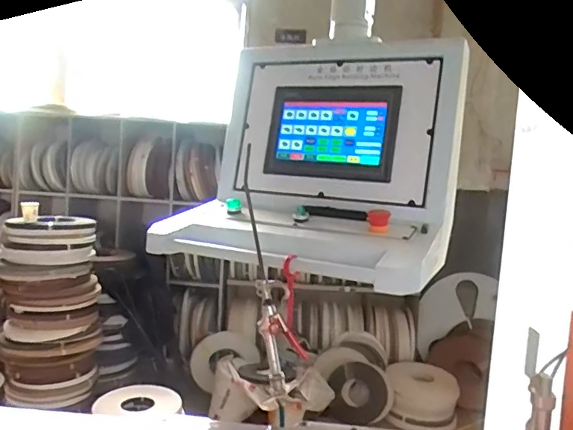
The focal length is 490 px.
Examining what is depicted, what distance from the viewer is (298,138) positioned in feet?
3.42

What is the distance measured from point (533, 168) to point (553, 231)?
148 millimetres

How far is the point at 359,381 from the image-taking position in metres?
2.78

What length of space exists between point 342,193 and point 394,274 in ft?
1.05

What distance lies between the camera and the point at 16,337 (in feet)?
7.78

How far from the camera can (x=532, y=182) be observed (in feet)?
3.70

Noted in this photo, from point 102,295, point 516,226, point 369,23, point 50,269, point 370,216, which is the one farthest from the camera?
point 102,295

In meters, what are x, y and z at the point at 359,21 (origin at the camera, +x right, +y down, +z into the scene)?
(0.154, -0.410, 1.034)

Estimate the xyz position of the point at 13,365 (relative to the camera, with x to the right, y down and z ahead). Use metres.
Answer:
(-1.309, 0.719, 2.335)

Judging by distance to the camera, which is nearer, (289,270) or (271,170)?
(289,270)

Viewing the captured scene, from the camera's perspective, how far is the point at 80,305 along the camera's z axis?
2444 mm

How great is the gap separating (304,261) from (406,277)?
0.15 metres

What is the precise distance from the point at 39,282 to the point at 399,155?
2.00 metres

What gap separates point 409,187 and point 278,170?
0.29m

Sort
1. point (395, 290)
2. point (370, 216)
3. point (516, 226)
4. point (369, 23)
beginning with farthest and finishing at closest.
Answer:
point (516, 226), point (369, 23), point (370, 216), point (395, 290)

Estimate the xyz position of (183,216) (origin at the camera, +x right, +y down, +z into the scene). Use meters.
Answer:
(-0.208, 0.004, 0.991)

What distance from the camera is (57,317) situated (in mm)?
2380

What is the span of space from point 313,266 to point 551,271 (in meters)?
0.69

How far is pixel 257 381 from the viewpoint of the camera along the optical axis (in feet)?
8.36

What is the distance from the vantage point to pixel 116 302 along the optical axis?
2.78m

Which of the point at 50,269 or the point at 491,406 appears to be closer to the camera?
the point at 491,406

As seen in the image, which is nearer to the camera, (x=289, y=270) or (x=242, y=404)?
(x=289, y=270)

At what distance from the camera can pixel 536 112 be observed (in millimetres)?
1087
